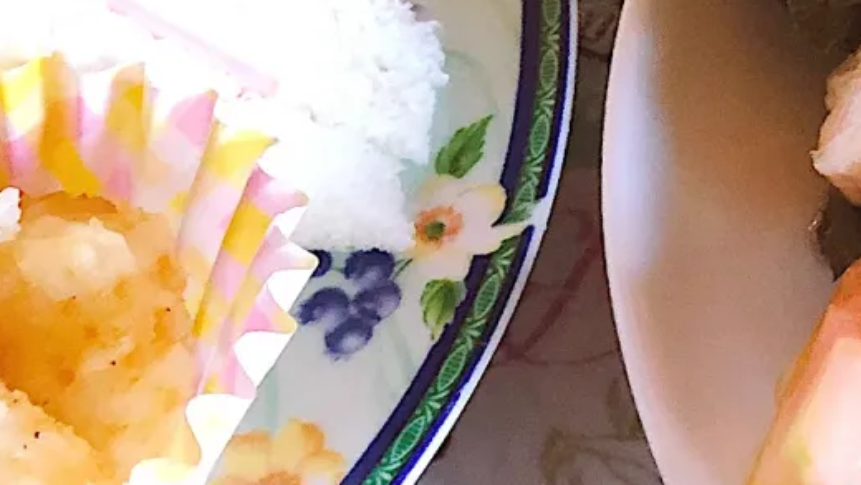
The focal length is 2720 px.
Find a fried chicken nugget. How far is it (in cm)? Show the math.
Position in the image: (83, 323)
Opposite edges: (2, 239), (186, 449)
Size in the image = √((186 - 2)² + (449 - 239)²) = 279 px
Actual size ≈ 3.4 cm
Depth = focal length × actual size / size in the image = 2720 × 3.4 / 279 = 33.1 cm
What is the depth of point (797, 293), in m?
0.329
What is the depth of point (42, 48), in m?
0.334
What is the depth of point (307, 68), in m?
0.351
